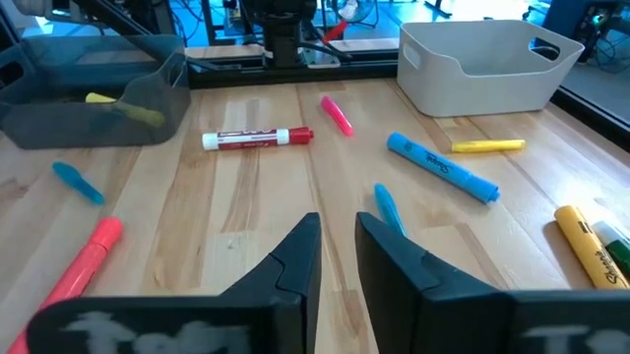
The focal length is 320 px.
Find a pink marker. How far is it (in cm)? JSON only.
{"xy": [331, 108], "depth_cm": 41.1}
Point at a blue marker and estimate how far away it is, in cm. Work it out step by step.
Location: (482, 188)
Opposite edges: (390, 137), (498, 198)
Span in pixels = √((498 − 390)² + (198 − 137)²) = 124 px
True span ≈ 11.9 cm
Distance = focal length × true span ÷ span in pixels = 320 × 11.9 ÷ 124 = 30.7 cm
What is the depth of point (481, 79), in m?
0.37
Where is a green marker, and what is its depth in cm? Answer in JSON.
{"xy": [615, 241], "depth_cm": 24.0}
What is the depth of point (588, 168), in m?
0.33
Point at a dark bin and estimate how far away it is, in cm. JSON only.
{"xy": [55, 68], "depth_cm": 41.9}
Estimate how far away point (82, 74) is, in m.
0.43
